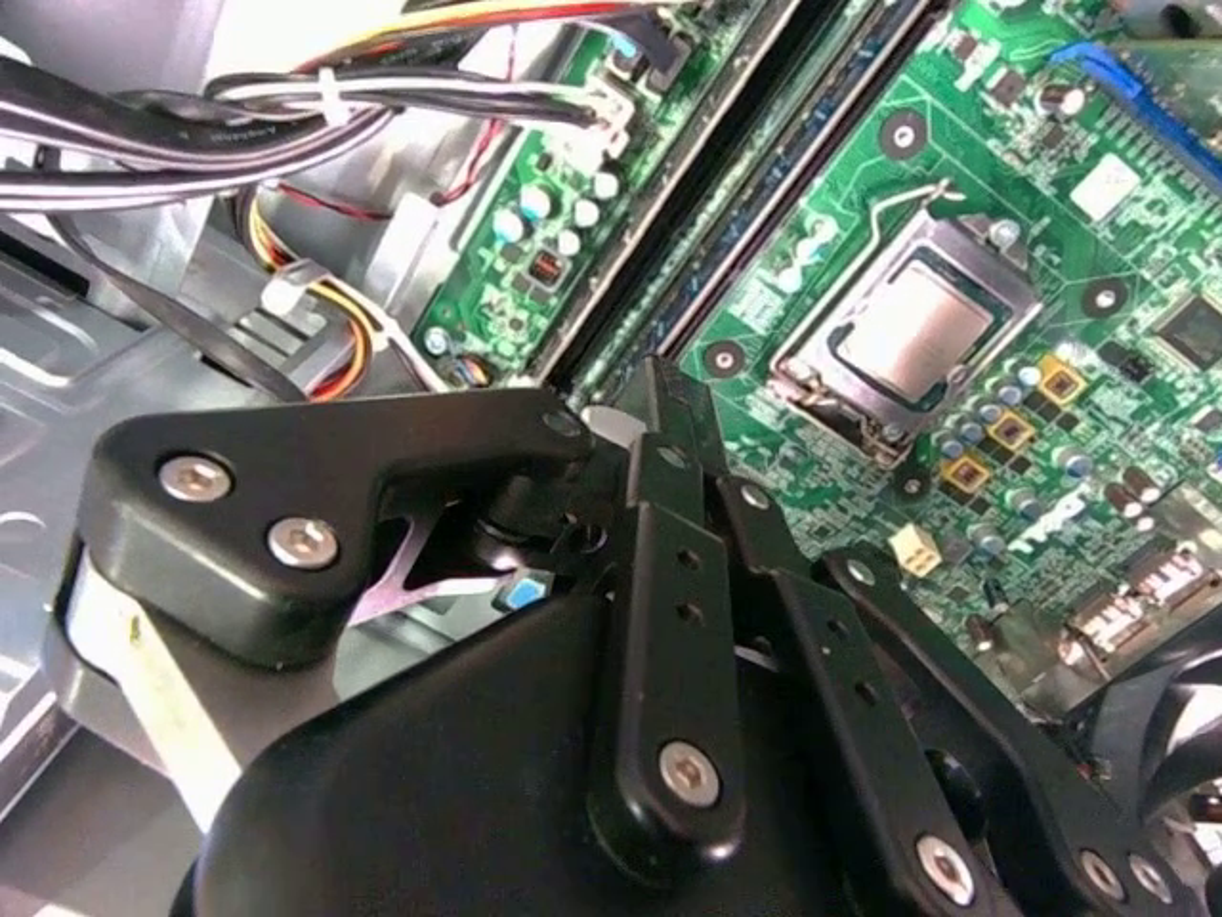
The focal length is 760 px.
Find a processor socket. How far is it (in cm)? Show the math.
Pixel: (884, 352)
Edges: (818, 419), (991, 246)
Apparent span = sqrt((991 - 818)^2 + (419 - 246)^2) = 245 px
Actual span ≈ 6.6 cm
Depth = focal length * actual span / apparent span = 760 * 6.6 / 245 = 20.5 cm
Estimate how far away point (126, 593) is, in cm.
7.2
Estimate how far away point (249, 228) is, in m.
0.183
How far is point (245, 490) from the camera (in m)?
0.076
